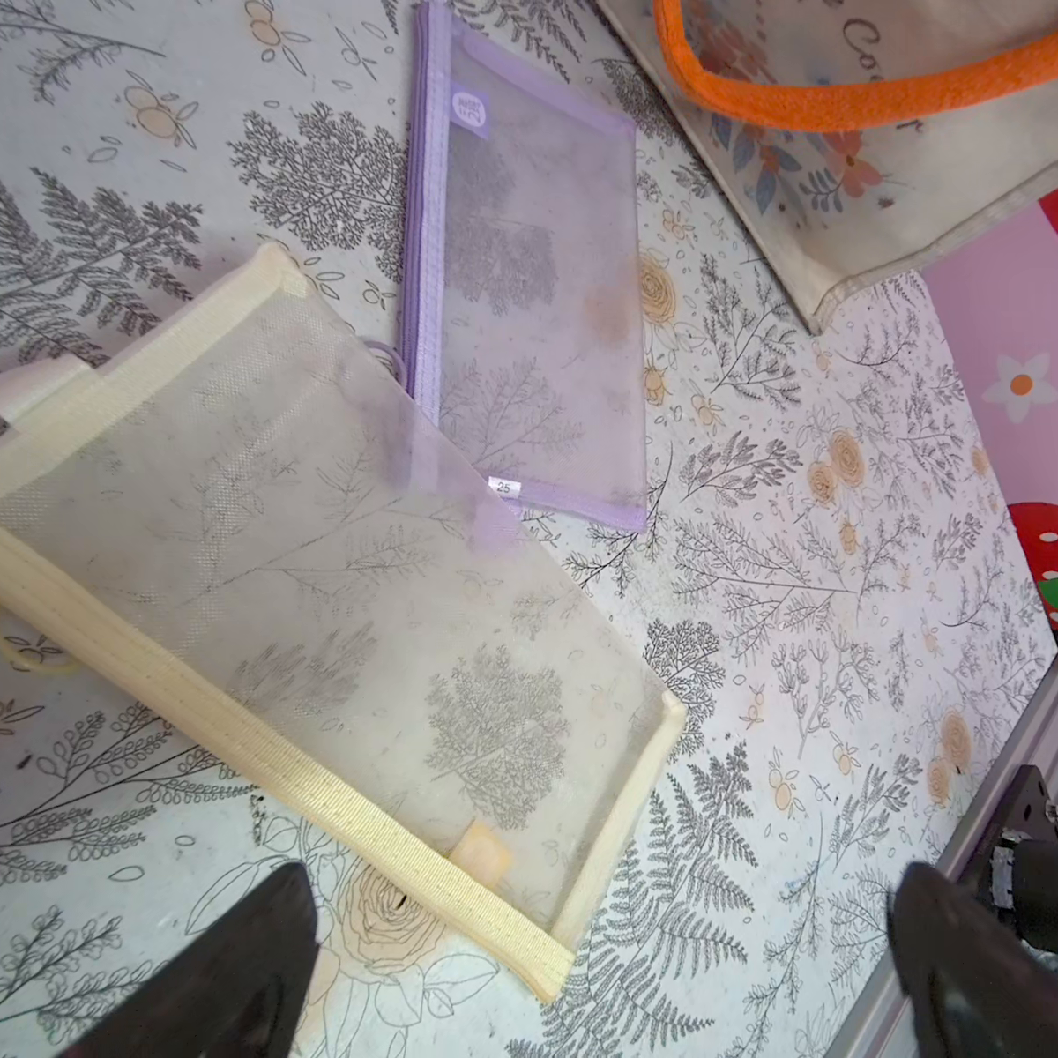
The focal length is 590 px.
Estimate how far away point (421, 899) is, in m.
0.19
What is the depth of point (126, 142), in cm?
18.8
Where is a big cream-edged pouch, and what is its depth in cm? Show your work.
Position in the image: (225, 516)
Opposite edges: (217, 754), (437, 432)
Size in the image = √((437 − 217)² + (754 − 432)²) = 390 px
Real size ≈ 12.2 cm
Distance from the camera = focal length × real size / size in the image = 590 × 12.2 / 390 = 18.5 cm
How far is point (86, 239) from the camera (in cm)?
17.7
